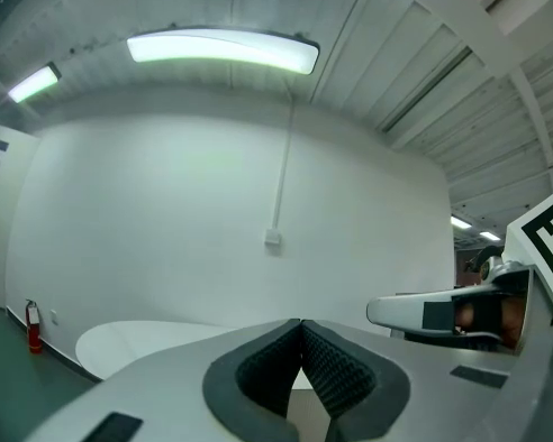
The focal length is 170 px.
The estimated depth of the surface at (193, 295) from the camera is 93.7 centimeters.
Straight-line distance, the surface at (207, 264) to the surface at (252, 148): 85.3 centimeters.
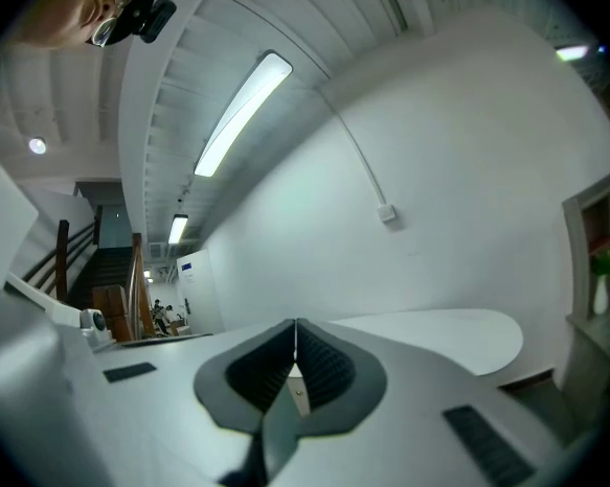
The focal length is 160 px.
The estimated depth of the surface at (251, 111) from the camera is 82.3 centimeters.
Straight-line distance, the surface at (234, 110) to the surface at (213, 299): 295.3 centimeters.
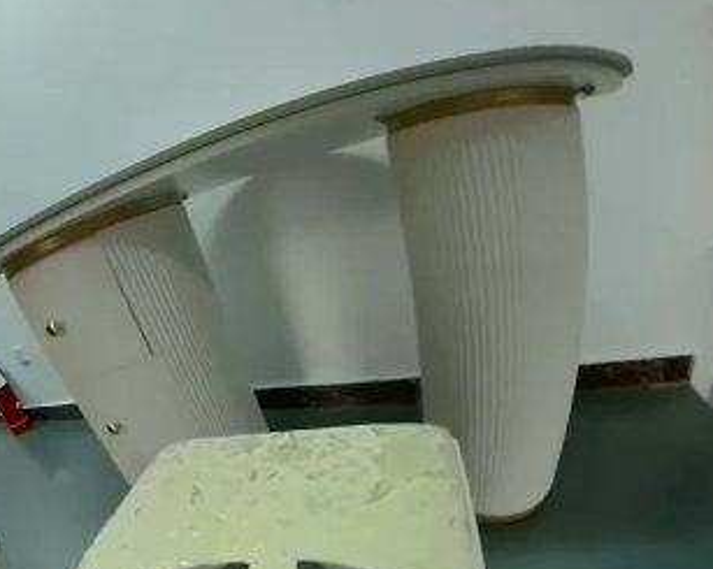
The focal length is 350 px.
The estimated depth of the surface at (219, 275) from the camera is 97.7 centimeters.
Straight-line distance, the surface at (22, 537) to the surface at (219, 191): 131.0 centimeters.
